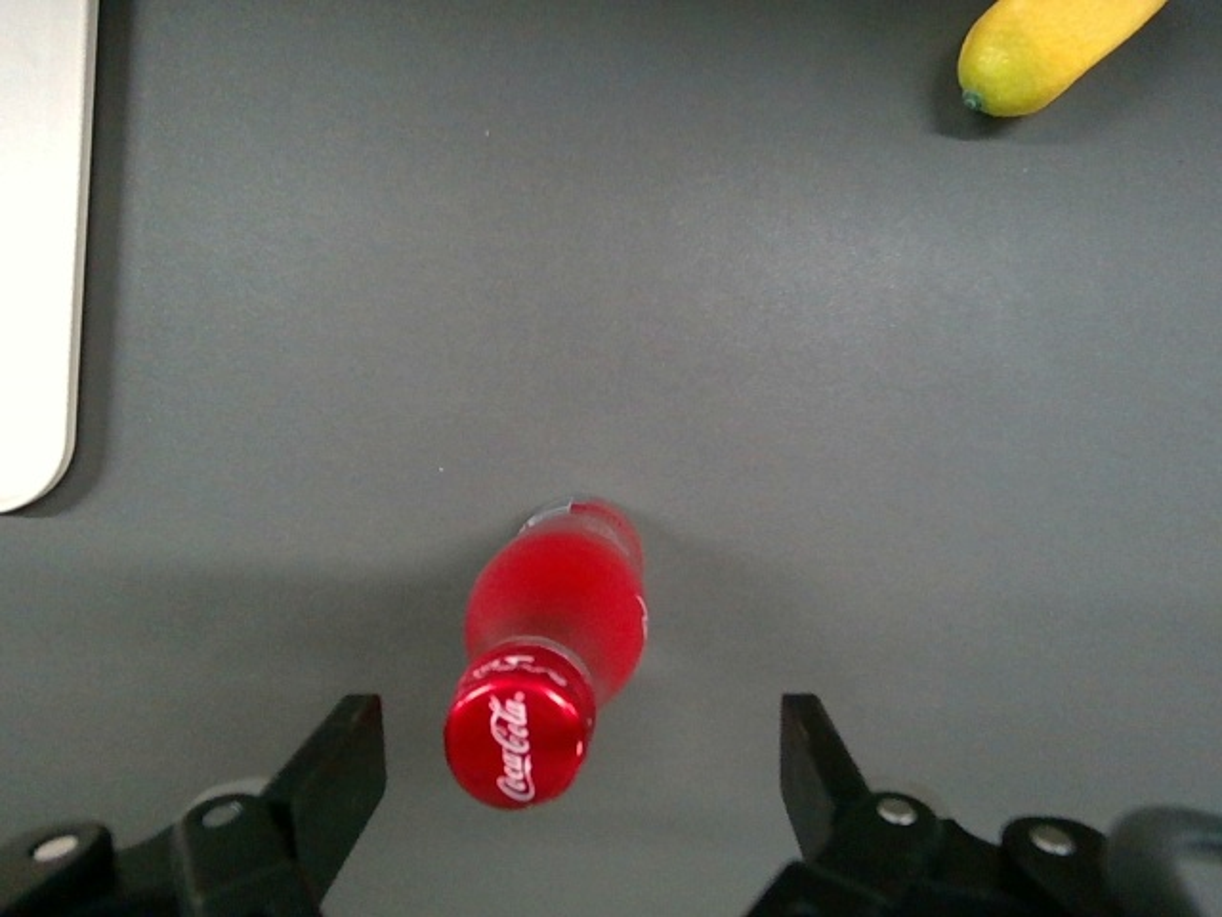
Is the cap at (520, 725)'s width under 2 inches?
yep
